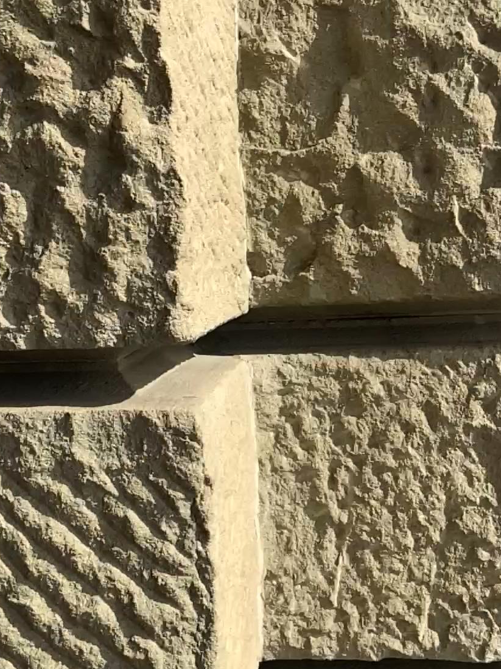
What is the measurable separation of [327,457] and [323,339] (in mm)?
170

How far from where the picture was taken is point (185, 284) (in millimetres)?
1045

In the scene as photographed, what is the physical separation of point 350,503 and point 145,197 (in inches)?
23.6

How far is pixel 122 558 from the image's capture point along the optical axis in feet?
3.46

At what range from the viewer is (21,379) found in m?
1.12

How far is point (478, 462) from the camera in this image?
136cm

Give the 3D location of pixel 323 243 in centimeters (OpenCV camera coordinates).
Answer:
(10, -13, 134)

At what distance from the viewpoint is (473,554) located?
1.37 metres

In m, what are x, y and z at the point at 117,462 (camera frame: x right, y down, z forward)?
(-0.14, 0.14, 1.04)

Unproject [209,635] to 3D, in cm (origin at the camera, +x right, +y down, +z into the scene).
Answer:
(-5, 33, 108)

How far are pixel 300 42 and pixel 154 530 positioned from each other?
0.69 metres

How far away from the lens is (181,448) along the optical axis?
1.03 metres

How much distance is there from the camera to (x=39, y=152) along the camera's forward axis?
101 cm

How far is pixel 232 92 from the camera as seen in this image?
1.16 m

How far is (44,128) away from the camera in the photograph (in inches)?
39.6
